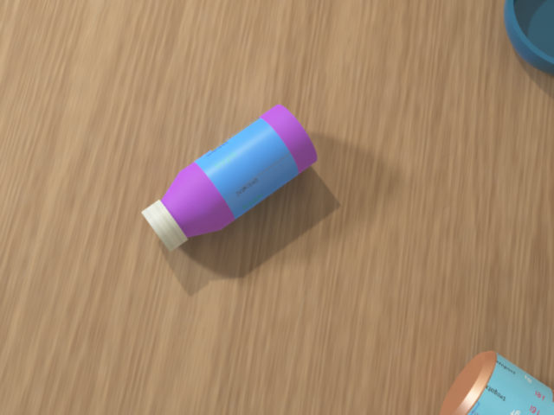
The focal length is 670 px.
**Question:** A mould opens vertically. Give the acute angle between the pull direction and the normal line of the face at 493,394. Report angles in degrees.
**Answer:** 3

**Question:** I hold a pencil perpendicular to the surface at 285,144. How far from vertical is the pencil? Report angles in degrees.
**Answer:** 21

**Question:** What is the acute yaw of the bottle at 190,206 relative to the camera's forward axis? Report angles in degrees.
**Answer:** 52

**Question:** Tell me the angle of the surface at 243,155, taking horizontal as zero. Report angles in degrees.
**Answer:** 4

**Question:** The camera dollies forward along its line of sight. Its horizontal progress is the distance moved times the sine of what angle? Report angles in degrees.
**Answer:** 15

